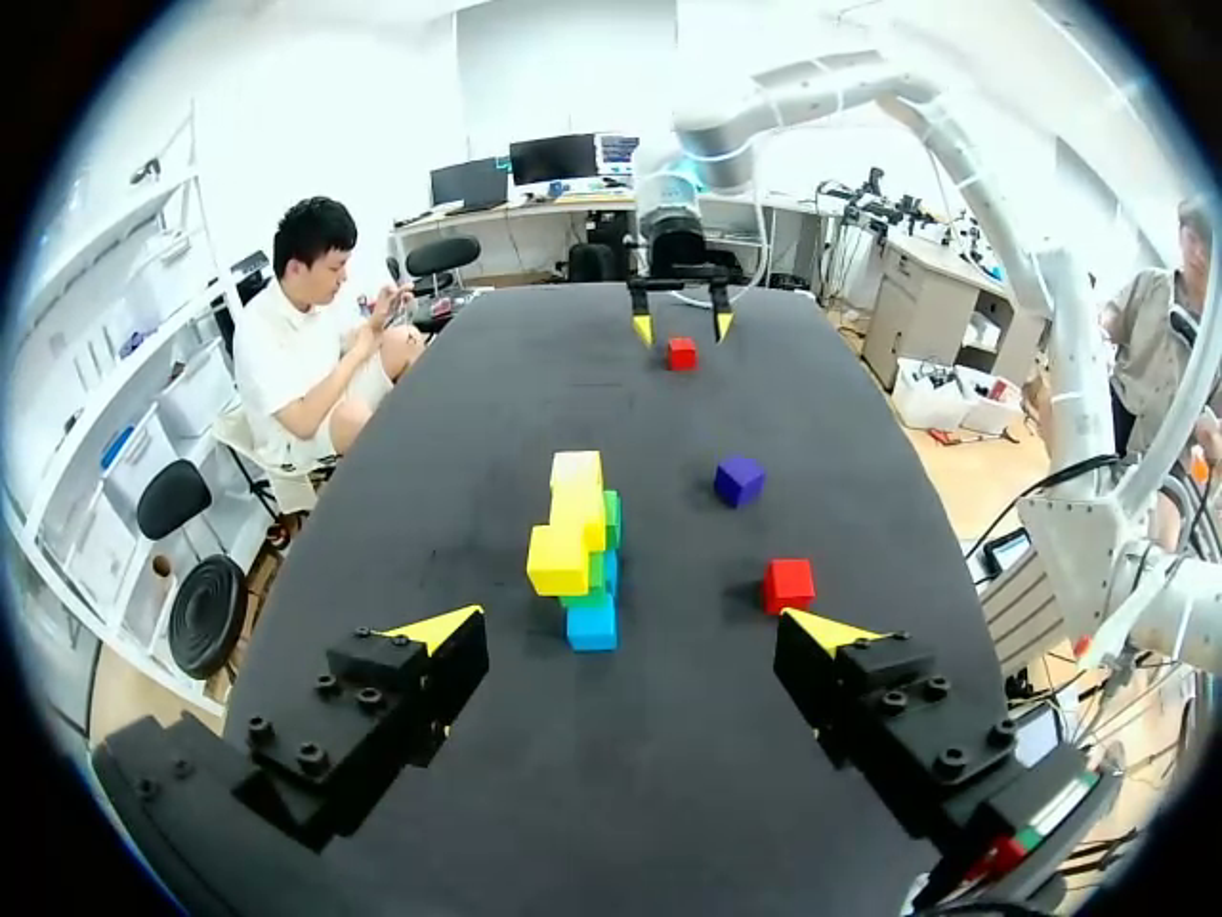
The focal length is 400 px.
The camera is 274 mm above the work surface.
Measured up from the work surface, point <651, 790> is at 0 mm.
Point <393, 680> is 203 mm above the work surface.
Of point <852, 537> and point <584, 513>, point <852, 537> is lower.
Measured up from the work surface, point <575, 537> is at 89 mm.
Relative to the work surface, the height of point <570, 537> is 89 mm.
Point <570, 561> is 88 mm above the work surface.
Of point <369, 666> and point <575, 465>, point <369, 666> is higher.
